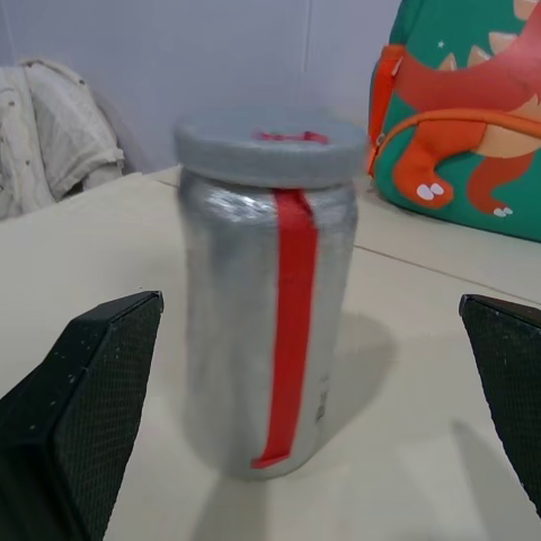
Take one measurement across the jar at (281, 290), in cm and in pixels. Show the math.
Real size ≈ 4.4 cm
Edge pixels: (187, 290), (344, 290)
Size in the image = 344 - 187 = 157 px
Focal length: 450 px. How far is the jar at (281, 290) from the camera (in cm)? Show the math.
Depth = focal length * real size / size in the image = 450 * 4.4 / 157 = 12.6 cm
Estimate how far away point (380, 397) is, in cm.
18.2
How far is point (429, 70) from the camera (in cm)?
36.6
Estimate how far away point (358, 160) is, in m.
0.107
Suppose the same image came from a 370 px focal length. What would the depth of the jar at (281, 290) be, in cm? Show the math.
Depth = focal length * real size / size in the image = 370 * 4.4 / 157 = 10.4 cm
